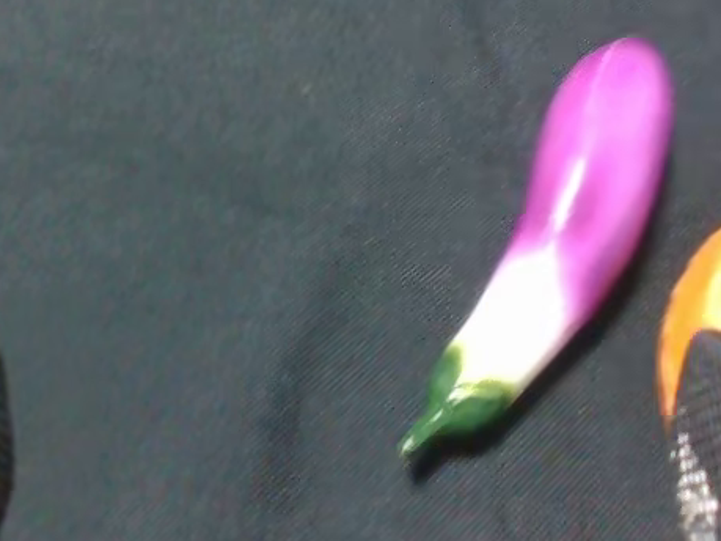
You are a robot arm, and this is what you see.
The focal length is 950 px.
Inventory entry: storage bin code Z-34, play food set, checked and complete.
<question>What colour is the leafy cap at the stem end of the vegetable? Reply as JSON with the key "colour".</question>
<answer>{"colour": "green"}</answer>
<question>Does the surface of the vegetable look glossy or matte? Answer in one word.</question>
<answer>Glossy</answer>
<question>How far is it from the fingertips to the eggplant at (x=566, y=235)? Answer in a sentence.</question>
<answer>It's 24.5 centimeters.</answer>
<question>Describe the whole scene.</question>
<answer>A glossy toy-like eggplant lies diagonally on a dark cloth surface. At the right edge, part of an orange object is visible, partly covered by something dark and textured. A dark shape also shows at the left edge, and most of the cloth is empty.</answer>
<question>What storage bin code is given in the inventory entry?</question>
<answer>Bin code Z-34</answer>
